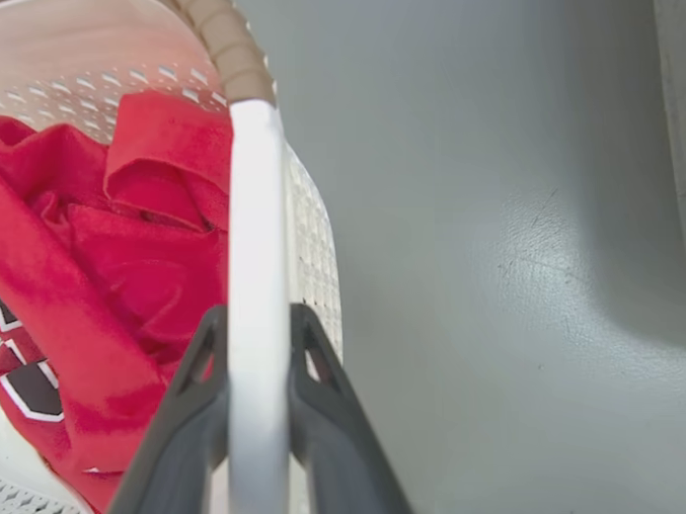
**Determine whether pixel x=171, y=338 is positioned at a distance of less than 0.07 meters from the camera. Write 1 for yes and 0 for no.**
0

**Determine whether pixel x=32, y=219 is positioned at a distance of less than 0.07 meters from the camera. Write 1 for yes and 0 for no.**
0

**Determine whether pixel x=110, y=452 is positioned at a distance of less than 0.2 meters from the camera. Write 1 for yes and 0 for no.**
1

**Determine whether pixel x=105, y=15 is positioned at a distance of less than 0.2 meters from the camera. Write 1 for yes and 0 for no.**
1

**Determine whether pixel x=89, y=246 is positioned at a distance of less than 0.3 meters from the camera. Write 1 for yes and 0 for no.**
1

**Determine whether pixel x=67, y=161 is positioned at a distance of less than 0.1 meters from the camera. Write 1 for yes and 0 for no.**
0

